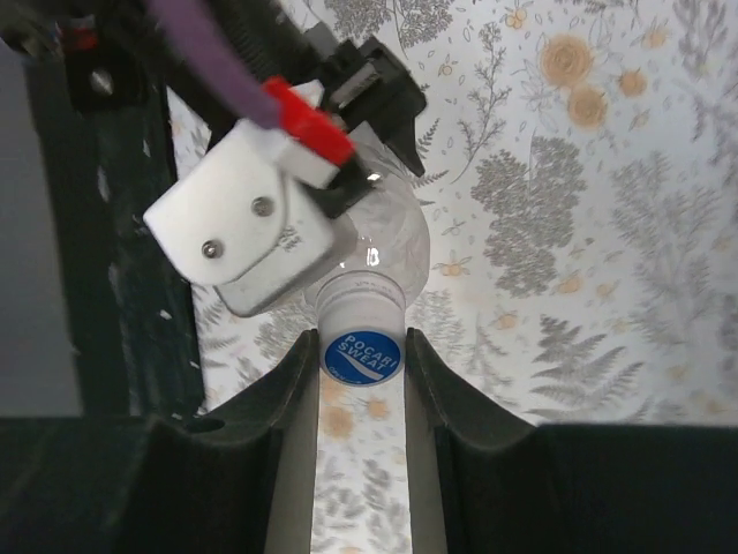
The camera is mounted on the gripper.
Input: Could you tell me whether the bottle cap at x=360, y=305 would fit into a gap 0.01 metres wide? Reply YES or NO.
Output: NO
